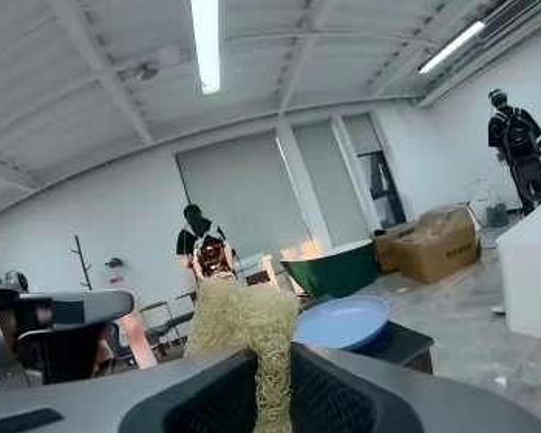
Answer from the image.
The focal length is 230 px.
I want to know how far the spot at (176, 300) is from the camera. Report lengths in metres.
Around 2.747m
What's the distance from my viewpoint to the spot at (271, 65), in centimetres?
Around 251.7cm
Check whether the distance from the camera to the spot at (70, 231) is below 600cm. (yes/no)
Yes
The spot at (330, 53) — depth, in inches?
Around 99.9in
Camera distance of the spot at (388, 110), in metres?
Around 3.814m
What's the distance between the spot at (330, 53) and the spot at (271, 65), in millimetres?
Around 758mm
